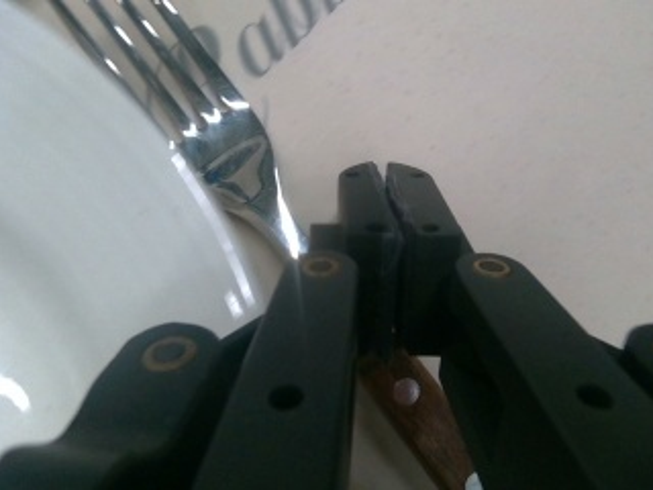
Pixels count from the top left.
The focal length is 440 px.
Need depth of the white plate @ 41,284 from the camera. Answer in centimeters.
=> 8.8
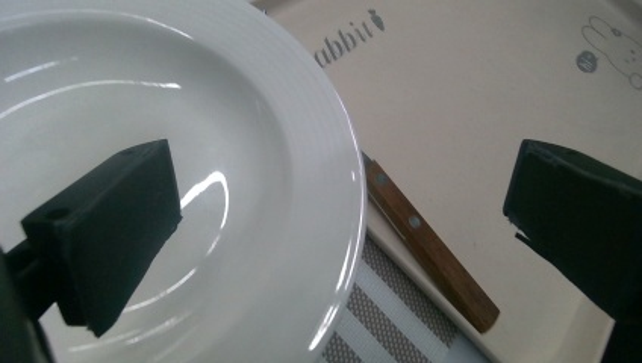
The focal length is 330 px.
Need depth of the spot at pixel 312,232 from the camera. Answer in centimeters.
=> 13.2
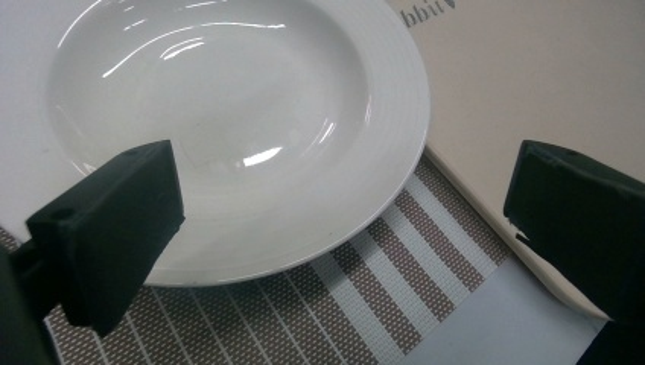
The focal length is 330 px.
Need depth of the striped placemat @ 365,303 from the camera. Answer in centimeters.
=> 15.2
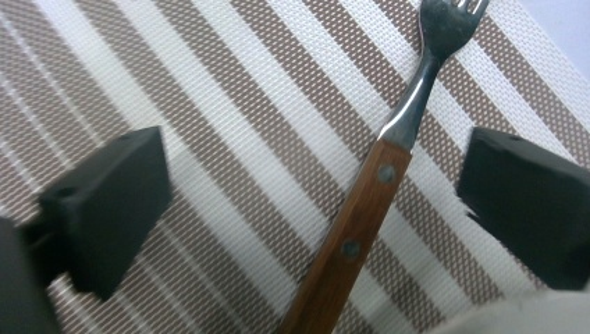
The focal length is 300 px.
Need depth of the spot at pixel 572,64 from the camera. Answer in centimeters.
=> 11.9
